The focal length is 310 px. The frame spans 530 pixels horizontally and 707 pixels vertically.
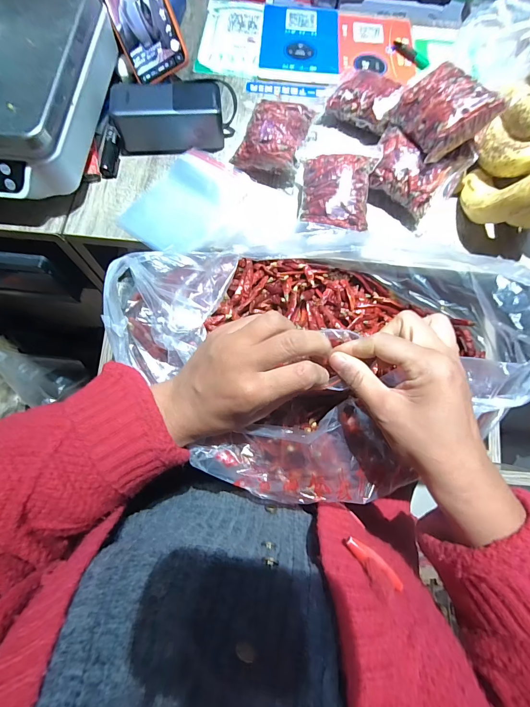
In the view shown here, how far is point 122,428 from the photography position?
244 millimetres

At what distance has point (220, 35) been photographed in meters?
0.475

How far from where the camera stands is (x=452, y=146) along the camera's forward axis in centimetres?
33.1

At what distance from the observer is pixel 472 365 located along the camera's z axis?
26.9 centimetres

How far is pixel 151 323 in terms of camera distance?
0.294m

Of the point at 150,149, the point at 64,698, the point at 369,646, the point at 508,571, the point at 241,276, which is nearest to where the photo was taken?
the point at 64,698

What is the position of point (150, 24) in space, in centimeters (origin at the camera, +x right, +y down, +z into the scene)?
(-14.3, -40.9, 38.8)

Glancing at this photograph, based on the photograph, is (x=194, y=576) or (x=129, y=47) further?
(x=129, y=47)

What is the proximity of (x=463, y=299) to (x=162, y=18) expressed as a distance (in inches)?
19.40

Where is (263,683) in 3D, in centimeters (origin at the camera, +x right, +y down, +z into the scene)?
(-0.1, 17.3, 16.4)

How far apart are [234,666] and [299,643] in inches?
1.48

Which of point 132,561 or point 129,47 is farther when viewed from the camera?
point 129,47

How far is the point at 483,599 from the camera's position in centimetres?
21.7

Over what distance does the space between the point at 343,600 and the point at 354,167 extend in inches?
15.11

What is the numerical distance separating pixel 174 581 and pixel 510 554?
0.683ft

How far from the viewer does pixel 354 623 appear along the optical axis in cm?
18.3

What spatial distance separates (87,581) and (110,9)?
0.599 meters

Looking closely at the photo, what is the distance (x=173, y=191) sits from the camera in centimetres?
38.5

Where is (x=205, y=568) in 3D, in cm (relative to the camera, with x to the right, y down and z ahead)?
(-3.8, 13.8, 20.0)

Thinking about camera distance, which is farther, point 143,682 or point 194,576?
point 194,576

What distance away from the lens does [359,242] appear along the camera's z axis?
0.348 meters

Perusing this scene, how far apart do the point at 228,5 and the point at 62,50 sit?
336 mm

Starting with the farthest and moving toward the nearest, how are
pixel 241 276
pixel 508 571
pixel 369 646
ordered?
pixel 241 276 > pixel 508 571 > pixel 369 646
